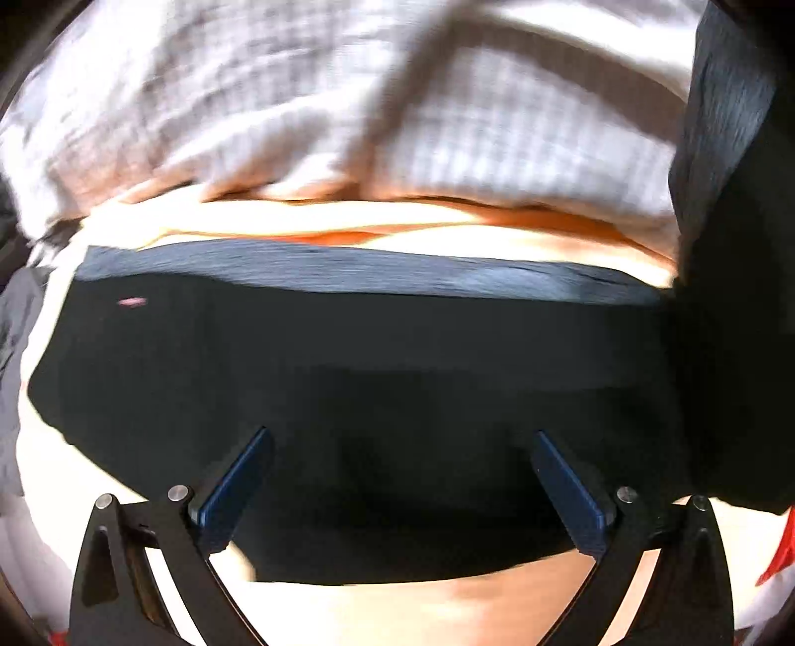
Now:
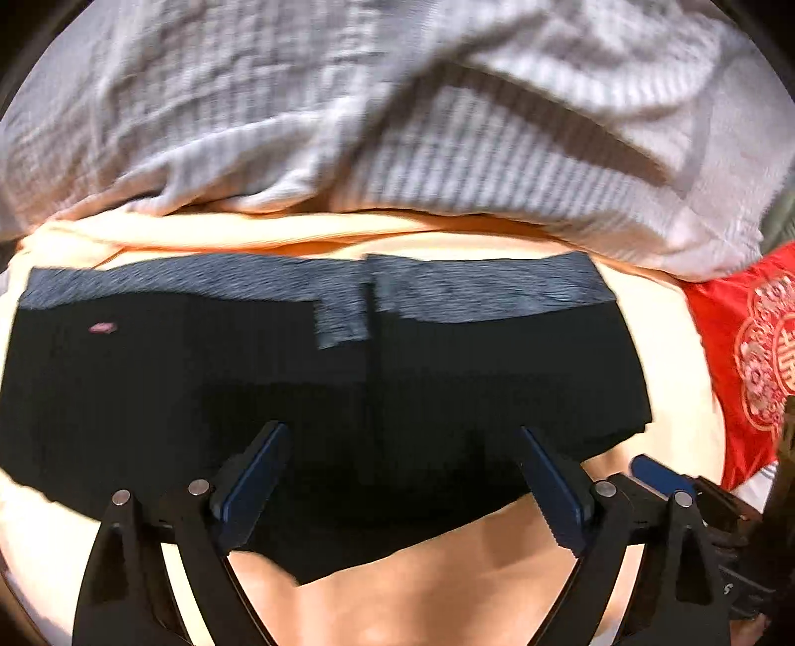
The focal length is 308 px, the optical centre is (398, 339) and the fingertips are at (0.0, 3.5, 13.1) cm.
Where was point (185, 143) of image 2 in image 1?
[217, 132]
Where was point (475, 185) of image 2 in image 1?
[515, 165]
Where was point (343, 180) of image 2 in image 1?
[368, 163]
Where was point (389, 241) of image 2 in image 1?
[426, 232]
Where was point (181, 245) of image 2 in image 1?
[217, 230]
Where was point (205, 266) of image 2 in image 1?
[223, 251]
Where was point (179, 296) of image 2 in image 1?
[194, 279]
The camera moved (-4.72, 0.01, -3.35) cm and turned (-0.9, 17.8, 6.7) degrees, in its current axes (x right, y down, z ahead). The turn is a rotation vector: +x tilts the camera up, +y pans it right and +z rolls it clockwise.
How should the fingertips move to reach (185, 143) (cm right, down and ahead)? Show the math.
Match in image 1: (217, 132)
Lens distortion: too large to triangulate
Estimated depth ≈ 13.7 cm
Right of the camera ≈ -14.4 cm
Down from the camera ≈ -13.2 cm
Offset = (right, down, depth) - fingertips = (-14.4, -13.2, 13.7) - (0.0, 3.5, 13.1) = (-14.4, -16.7, 0.6) cm
Would the fingertips close on that exact spot? no
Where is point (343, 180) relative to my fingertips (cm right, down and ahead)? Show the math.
Match in image 1: (368, 163)
Lens distortion: large, but it has little effect on this depth
Corrected for the turn = (368, 163) rotated by (0.9, -17.8, -6.7) degrees = (240, 150)
Disparity in x = 240 - 343 = -103 px
Pixels from centre = 240 - 398 = -158 px
Depth = (focal length · move right - pixels from centre · move ahead) / disparity = (308 · (-4.72) - (-158) · (-3.35)) / (-103) = (-1453.76 - 529.3) / (-103) = -1983.06 / (-103) = 19.3 cm
Right of the camera ≈ -3.9 cm
Down from the camera ≈ -11.2 cm
Offset = (right, down, depth) - fingertips = (-3.9, -11.2, 19.3) - (0.0, 3.5, 13.1) = (-3.9, -14.7, 6.2) cm
Would the fingertips close on that exact spot? no
